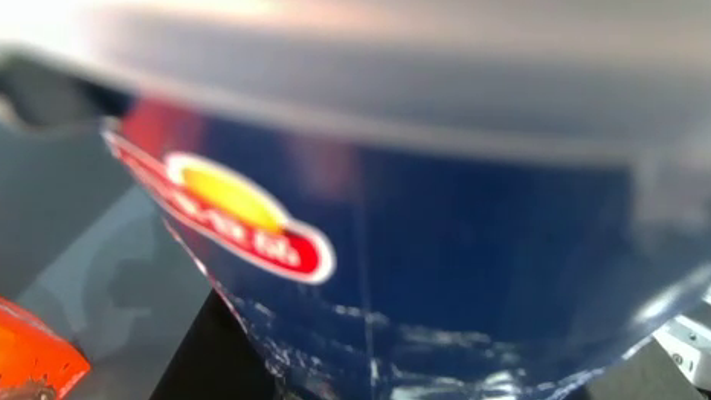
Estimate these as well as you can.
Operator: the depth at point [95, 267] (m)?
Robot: around 0.273 m
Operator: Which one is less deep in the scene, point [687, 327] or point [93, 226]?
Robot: point [93, 226]
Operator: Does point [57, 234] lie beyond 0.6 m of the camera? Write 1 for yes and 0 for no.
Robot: 0
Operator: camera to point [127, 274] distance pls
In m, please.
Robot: around 0.274 m
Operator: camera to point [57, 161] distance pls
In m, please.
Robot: around 0.298 m
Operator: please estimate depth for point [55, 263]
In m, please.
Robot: around 0.270 m
